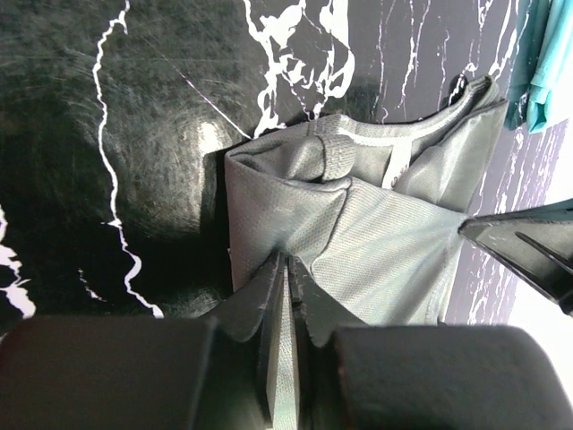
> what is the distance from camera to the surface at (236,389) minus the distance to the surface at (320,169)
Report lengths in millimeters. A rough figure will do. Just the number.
-96
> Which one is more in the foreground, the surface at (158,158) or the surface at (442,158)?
surface at (158,158)
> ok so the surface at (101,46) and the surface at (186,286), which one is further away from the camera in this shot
surface at (186,286)
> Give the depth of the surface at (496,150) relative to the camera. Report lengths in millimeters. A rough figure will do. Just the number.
326
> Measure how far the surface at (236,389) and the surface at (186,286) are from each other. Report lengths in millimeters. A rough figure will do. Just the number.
90
